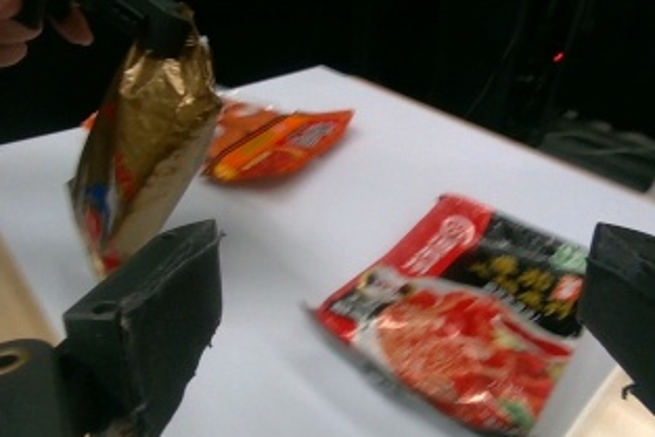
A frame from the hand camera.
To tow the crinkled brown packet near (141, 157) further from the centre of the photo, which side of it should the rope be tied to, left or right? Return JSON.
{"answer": "left"}
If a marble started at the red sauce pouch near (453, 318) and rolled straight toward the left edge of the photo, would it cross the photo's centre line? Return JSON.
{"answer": "yes"}
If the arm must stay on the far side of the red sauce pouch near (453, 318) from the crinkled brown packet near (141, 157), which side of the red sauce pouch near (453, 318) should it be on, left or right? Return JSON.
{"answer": "right"}
